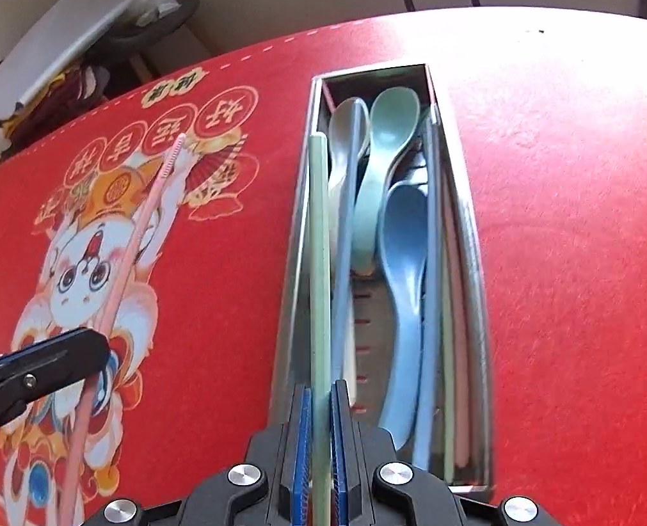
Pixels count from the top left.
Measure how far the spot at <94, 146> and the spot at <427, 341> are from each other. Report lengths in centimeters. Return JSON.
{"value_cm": 48.9}
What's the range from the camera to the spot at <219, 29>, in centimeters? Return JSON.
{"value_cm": 107.6}
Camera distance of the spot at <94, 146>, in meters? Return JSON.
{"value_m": 0.453}
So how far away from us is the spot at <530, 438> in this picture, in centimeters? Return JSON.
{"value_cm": 16.1}
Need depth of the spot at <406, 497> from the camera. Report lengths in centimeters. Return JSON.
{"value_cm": 6.7}
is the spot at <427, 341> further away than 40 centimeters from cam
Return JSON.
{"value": false}
